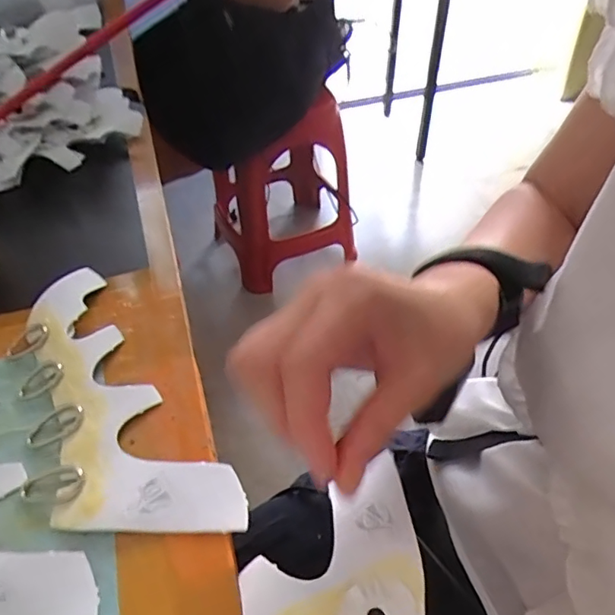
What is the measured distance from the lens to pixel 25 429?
28.5 centimetres

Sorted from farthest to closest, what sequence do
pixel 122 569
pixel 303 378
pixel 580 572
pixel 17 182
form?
1. pixel 17 182
2. pixel 580 572
3. pixel 122 569
4. pixel 303 378

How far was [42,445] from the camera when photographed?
0.904ft

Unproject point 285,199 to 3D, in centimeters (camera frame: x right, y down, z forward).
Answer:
(-7.3, -32.7, 174.9)

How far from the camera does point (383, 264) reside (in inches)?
65.61

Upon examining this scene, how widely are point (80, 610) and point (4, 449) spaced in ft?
0.341

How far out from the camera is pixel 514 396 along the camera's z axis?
35.7cm

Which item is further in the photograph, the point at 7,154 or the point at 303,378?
the point at 7,154

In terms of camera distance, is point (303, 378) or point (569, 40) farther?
point (569, 40)

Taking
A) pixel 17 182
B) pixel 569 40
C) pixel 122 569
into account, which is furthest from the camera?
pixel 569 40

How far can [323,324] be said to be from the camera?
0.199 metres

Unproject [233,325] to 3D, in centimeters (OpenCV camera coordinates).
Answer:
(-19.8, 5.7, 139.3)

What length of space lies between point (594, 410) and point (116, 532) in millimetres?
246

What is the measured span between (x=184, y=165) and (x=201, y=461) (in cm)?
106.4

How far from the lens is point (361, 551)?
23.3 centimetres

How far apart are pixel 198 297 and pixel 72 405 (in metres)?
1.175

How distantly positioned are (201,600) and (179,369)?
0.446 feet

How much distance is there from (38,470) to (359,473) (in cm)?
18.1

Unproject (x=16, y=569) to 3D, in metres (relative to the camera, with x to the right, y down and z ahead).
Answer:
(-0.132, 0.119, 0.221)

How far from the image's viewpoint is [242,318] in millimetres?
1421

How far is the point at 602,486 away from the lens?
0.894 feet

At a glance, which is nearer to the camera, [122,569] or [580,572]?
[122,569]

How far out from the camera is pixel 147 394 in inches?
11.63
